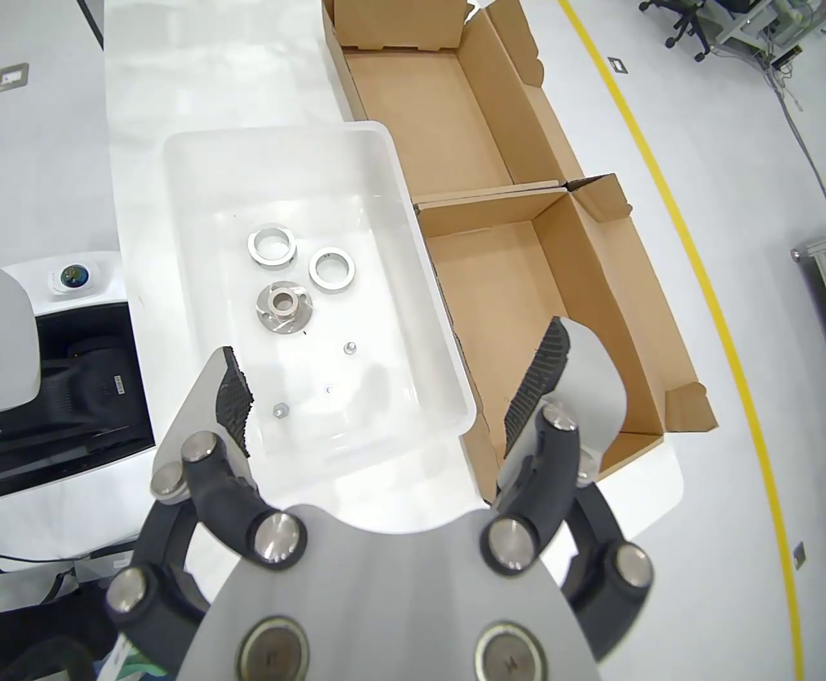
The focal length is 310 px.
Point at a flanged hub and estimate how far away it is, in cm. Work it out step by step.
Pixel: (281, 307)
Edges: (256, 307), (312, 307)
Size in the image = 312 - 256 = 56 px
True size ≈ 5.5 cm
Depth = focal length · true size / size in the image = 310 · 5.5 / 56 = 30.4 cm
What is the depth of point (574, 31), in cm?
172.8
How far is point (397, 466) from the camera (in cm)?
32.6
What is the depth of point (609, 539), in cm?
6.7
